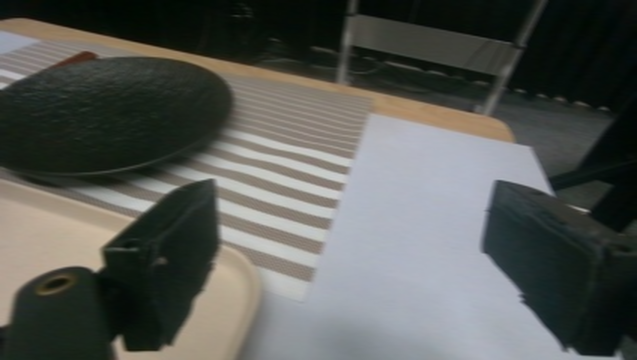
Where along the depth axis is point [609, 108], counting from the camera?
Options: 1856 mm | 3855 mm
1856 mm
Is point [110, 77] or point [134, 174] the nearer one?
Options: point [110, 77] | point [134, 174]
point [134, 174]
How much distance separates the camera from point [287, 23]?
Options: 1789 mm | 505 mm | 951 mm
1789 mm
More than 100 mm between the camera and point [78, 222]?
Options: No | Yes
Yes
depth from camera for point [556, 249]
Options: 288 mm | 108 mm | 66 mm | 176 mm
66 mm
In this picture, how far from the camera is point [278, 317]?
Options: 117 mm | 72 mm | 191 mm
191 mm
